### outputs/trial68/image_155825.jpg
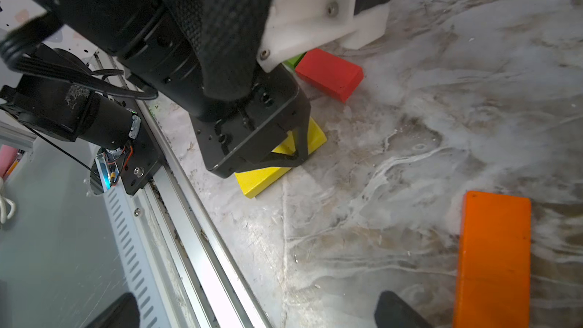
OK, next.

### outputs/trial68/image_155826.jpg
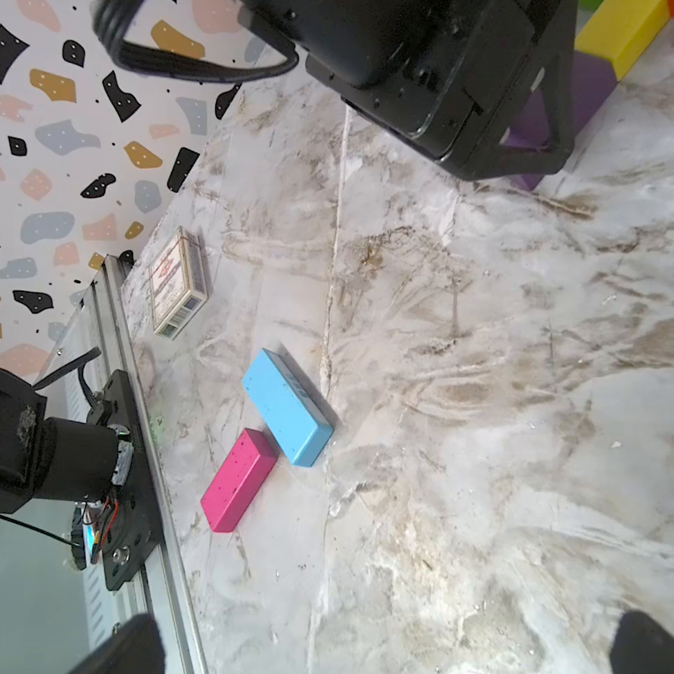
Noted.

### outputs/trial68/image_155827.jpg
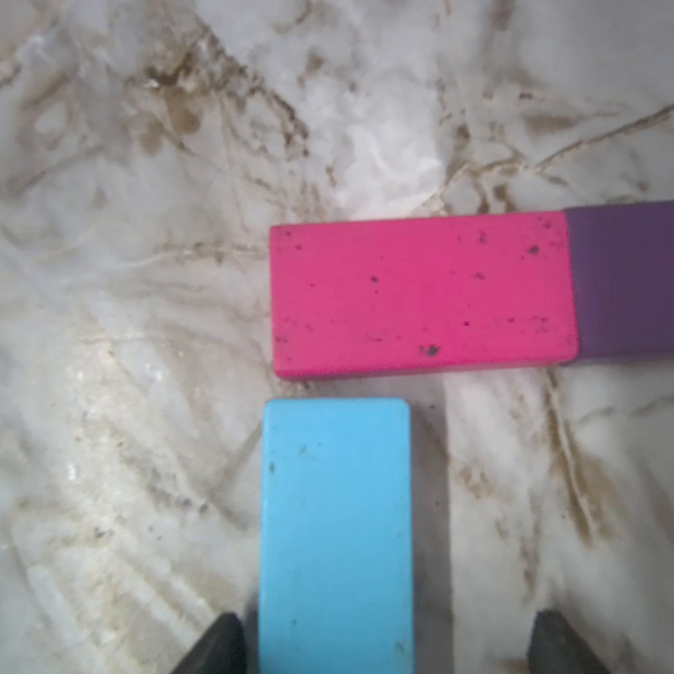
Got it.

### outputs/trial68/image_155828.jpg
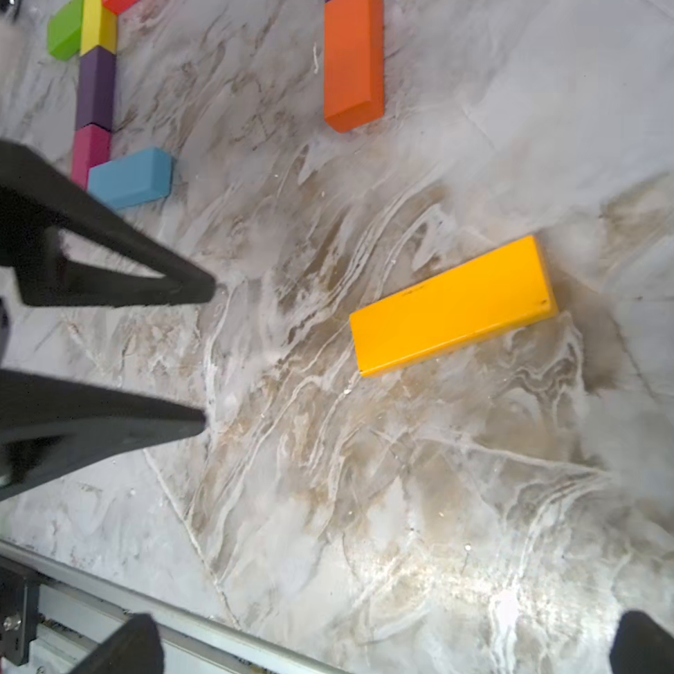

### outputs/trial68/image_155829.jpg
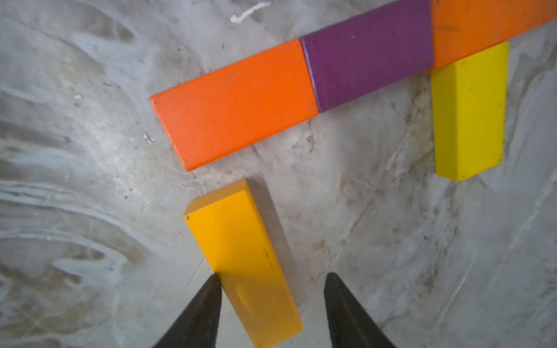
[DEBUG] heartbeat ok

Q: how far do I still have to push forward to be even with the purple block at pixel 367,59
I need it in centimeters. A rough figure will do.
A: 3
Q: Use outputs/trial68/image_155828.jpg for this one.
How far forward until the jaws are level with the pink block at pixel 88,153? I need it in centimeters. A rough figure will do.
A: 33
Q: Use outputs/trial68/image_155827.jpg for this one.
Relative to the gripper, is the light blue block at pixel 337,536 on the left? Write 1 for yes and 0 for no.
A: 1
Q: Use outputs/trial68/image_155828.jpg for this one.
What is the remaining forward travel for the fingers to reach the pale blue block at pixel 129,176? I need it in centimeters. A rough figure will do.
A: 29
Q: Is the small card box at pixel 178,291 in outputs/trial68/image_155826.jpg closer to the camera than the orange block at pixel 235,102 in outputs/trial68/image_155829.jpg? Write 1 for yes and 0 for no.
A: 0
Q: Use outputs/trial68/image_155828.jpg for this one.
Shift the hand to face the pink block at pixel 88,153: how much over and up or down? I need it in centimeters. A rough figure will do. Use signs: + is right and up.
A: -24, 7
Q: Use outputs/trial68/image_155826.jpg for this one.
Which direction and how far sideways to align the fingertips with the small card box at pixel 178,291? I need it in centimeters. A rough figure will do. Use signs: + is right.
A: -19
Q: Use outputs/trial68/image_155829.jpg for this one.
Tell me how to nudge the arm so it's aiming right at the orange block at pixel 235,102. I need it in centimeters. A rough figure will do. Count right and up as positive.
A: -2, 8
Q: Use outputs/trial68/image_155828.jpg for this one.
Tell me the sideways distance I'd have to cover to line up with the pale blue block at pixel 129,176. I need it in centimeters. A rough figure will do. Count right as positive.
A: -19
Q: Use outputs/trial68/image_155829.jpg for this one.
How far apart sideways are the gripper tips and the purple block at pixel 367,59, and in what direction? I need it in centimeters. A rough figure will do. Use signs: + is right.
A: 4
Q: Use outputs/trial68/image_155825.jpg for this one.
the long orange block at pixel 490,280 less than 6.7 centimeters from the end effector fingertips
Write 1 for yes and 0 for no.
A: 0
